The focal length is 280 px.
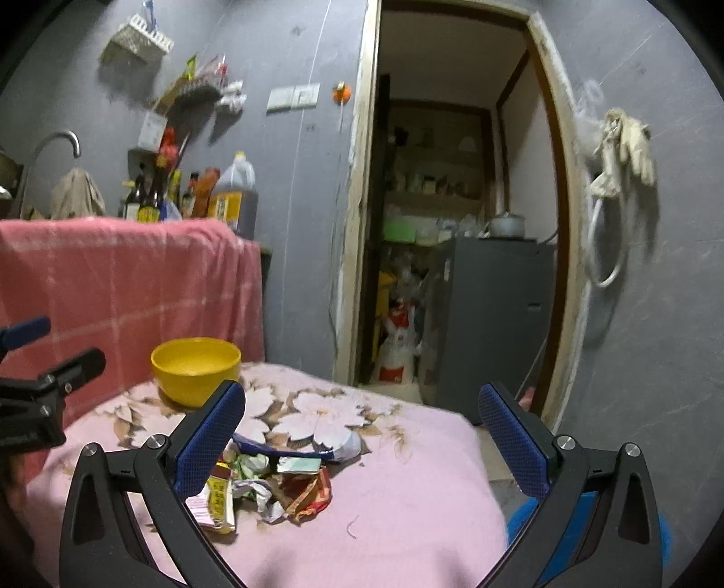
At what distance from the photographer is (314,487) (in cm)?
18.9

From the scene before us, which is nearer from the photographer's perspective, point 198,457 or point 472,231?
point 198,457

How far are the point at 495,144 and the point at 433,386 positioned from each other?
178.3 centimetres

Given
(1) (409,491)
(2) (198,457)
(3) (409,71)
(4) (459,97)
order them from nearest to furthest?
(2) (198,457)
(1) (409,491)
(3) (409,71)
(4) (459,97)

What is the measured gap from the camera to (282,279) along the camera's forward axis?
77.1 cm

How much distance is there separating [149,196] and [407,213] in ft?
5.657

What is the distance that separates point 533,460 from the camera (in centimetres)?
6.0

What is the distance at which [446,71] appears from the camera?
4.456ft

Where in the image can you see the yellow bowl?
[196,371]

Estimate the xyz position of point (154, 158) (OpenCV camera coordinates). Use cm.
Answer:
(-72.7, -50.6, 69.2)

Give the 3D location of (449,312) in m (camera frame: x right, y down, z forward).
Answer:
(0.365, 0.046, 1.088)

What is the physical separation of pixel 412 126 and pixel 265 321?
192.0 cm

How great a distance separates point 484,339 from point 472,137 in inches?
64.87

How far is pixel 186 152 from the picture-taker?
30.50 inches

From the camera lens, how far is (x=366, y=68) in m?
0.672

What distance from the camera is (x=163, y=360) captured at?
338 millimetres

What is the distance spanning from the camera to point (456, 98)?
1.670 metres

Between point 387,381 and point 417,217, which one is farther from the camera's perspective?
point 417,217
